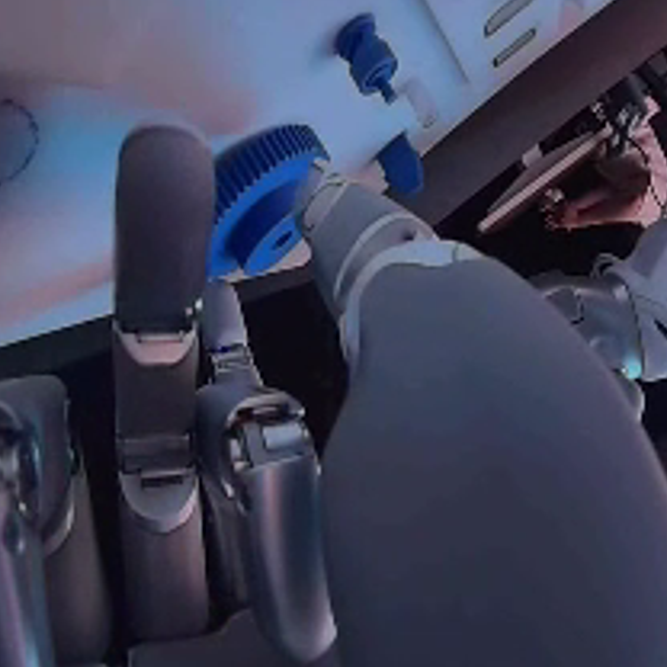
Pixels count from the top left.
- viewer distance to the gear located at (264, 190): 14.6 cm
- distance between the point at (11, 264) and the gear located at (264, 190): 8.4 cm
- depth at the point at (226, 49): 9.7 cm
- distance from the point at (232, 101) to the point at (658, 88): 82.5 cm
- depth separation the point at (232, 101) to the point at (415, 94): 5.3 cm
- distance from camera to the point at (68, 251): 12.3 cm
- direct distance the point at (415, 94)–the point at (226, 49): 9.9 cm
- straight-line distance the point at (33, 197) to the point at (68, 251): 3.2 cm
